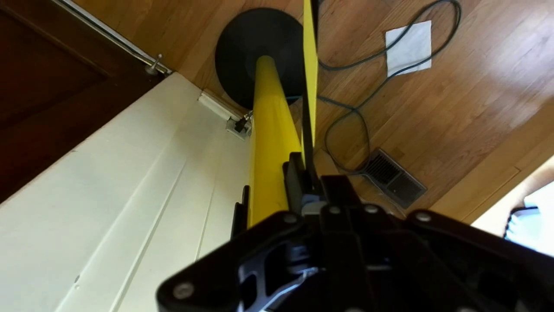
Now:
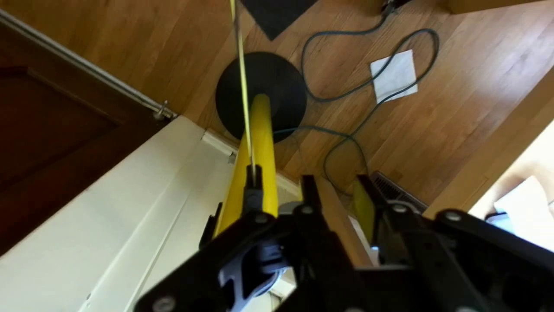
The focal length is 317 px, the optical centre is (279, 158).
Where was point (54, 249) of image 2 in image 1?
[35, 222]
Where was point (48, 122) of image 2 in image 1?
[25, 68]
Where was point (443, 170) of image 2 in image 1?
[445, 152]
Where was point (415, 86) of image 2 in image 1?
[429, 62]
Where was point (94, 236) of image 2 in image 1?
[82, 207]
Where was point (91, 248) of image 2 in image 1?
[79, 220]
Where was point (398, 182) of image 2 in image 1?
[398, 160]
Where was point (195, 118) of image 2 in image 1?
[192, 77]
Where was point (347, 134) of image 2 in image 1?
[353, 106]
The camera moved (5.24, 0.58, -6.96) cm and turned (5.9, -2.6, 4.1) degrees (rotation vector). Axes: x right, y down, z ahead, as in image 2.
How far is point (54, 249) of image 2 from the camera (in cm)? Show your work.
In image 1: (35, 222)
Lens distortion: small
Without the rotation = (35, 222) rotated by (-5.9, 2.6, -4.1) degrees = (57, 271)
Shift in y = 271 − 249 = 22 px
Pixels from centre = 271 − 158 = 113 px
Depth = (focal length × move down − pixels from centre × move ahead) ÷ shift = (317 × 0.58 − 113 × (-6.96)) ÷ 22 = (183.86 − (-786.48)) ÷ 22 = 970.34 ÷ 22 = 44.1 cm
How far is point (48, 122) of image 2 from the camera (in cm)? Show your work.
In image 1: (25, 68)
Lens distortion: small
Without the rotation = (25, 68) rotated by (-5.9, 2.6, -4.1) degrees = (48, 122)
Shift in x = 48 − 48 = 0 px, too small to triangulate
Depth by eye ≈ 77.2 cm
